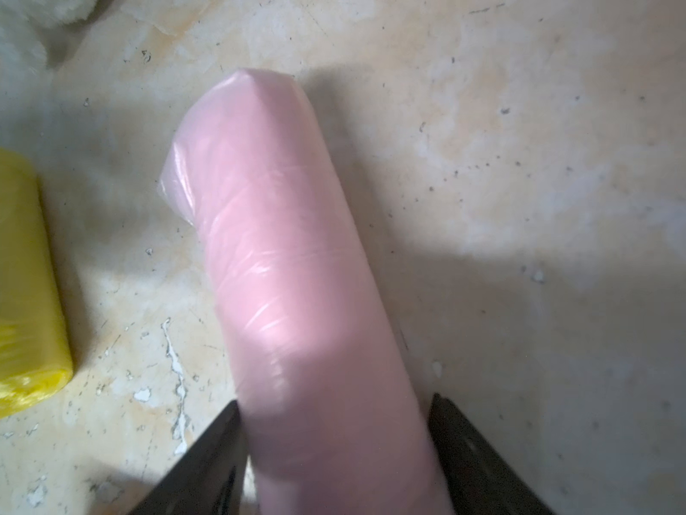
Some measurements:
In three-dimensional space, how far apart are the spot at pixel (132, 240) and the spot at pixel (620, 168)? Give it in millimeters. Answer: Around 212 millimeters
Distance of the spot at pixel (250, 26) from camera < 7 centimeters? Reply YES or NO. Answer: NO
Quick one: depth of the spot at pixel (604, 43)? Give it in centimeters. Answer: Around 10 centimeters
